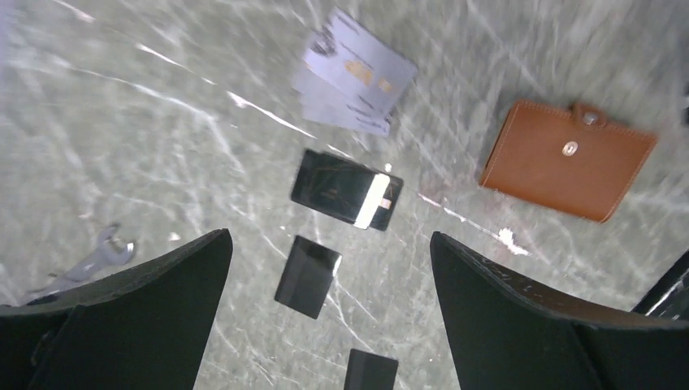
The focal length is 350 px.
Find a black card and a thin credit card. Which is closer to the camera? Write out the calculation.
Black card: pixel (312, 264), depth ~ 37.3 cm
Thin credit card: pixel (348, 57), depth ~ 31.7 cm
Compare the depths: 31.7 < 37.3
Closer: thin credit card
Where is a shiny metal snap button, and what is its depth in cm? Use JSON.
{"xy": [570, 148], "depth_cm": 27.4}
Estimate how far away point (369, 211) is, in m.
0.34
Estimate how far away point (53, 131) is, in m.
0.41
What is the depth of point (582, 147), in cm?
27.1
